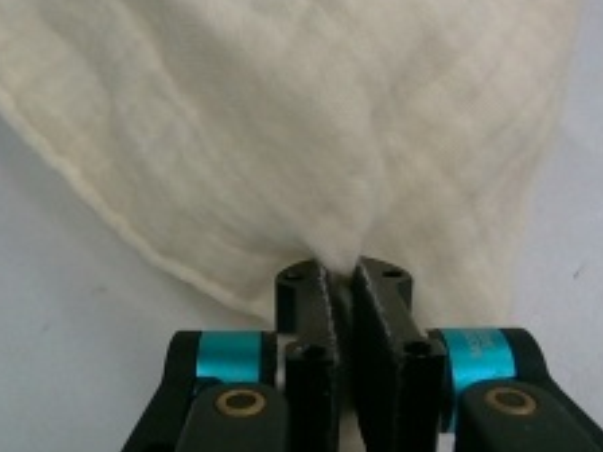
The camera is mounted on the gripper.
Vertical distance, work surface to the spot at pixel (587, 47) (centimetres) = 0.0
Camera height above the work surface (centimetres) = 11.6
